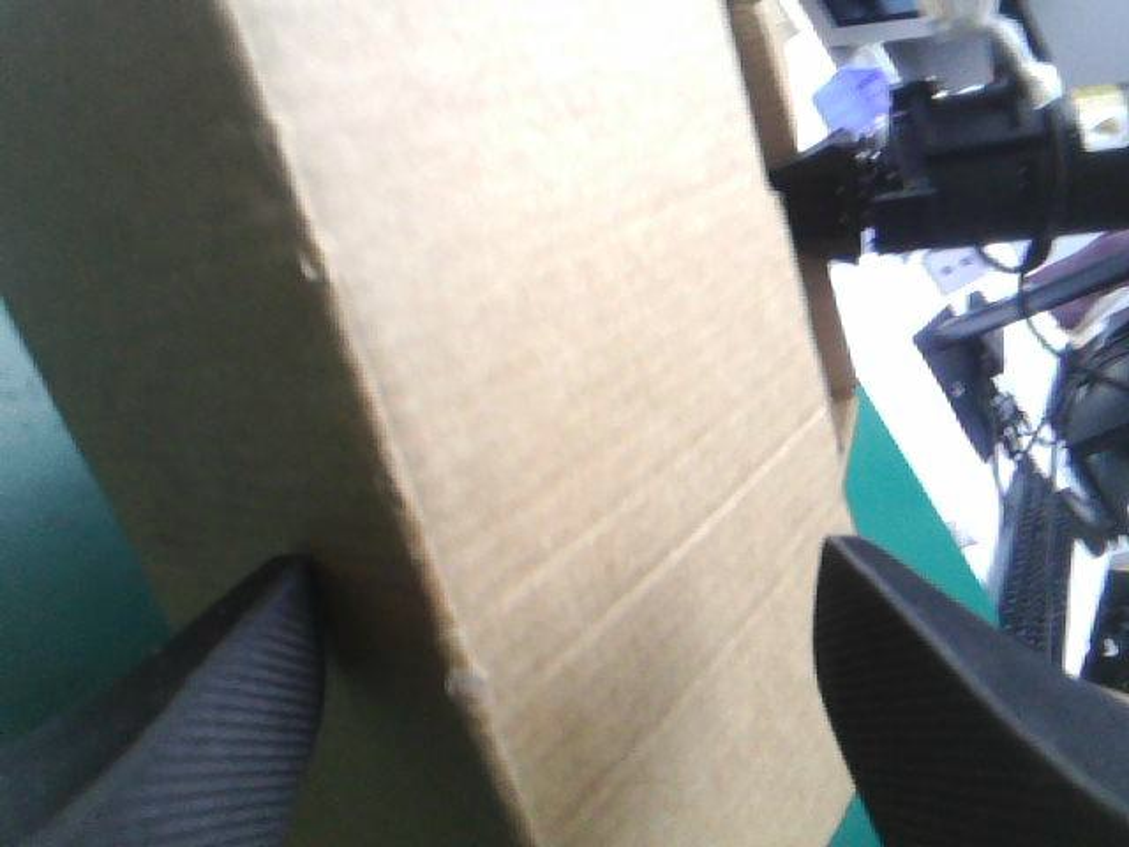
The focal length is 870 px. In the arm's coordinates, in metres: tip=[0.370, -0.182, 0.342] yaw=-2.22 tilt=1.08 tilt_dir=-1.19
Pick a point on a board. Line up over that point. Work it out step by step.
Board: pixel (530, 355)
Going straight down, the gripper lands at: (542, 616)
Gap right in the picture ≈ -0.009 m
Gap up in the picture ≈ 0.035 m
Picture right, in the arm's axes = (cos(yaw), sin(yaw)) = (cos(-2.22), sin(-2.22)) = (-0.605, -0.797)
Picture up, in the arm's axes = (-sin(yaw), cos(yaw)) = (0.797, -0.605)
Move = gap right × picture right + gap up × picture up = -0.009 × (-0.605, -0.797) + 0.035 × (0.797, -0.605) = (0.033, -0.014) m
Goal = tip + move = (0.370, -0.182) + (0.033, -0.014) = (0.403, -0.196) m
Length of the move = √(0.033² + (-0.014)²) = 0.036 m
Lined up already (within 0.02 m)? 0.036 ≥ 0.02, so no
